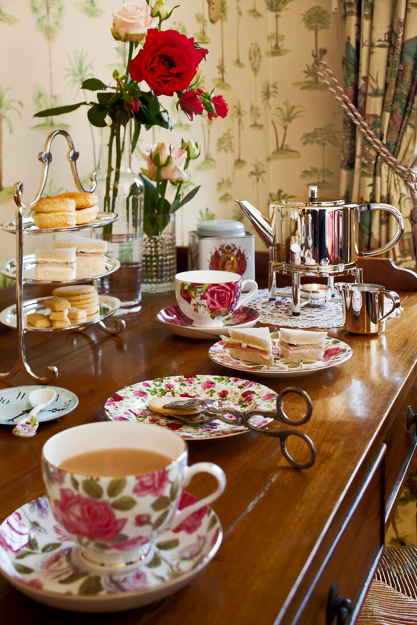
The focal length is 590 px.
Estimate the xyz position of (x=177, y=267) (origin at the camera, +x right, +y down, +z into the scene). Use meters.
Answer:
(-0.08, -0.12, 1.53)

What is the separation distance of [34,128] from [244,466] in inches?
34.9

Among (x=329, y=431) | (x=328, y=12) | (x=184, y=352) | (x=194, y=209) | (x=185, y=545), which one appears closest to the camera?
(x=185, y=545)

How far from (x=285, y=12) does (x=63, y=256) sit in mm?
1902

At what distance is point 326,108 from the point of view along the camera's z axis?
94.0 inches

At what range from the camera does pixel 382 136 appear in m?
2.16

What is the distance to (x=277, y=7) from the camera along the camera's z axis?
2359 millimetres

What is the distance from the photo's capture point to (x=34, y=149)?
120cm

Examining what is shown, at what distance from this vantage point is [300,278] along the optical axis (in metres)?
1.33

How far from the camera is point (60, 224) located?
87 cm

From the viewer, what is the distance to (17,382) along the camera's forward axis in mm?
858

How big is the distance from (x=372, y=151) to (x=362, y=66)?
0.31m

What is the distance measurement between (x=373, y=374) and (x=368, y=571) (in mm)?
268

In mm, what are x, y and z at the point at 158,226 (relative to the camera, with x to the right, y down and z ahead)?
(-110, -188, 1291)

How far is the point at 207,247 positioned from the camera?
4.35 feet

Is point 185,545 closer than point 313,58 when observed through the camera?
Yes

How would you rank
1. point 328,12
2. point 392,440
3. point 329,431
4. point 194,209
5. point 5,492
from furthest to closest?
point 328,12 → point 194,209 → point 392,440 → point 329,431 → point 5,492

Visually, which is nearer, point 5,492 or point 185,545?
point 185,545

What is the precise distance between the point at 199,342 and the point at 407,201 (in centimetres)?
145

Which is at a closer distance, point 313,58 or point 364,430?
point 364,430

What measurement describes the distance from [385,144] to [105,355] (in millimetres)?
1615

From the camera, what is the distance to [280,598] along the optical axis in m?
0.41

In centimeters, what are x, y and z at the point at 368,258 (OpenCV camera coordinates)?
(37, -12, 135)
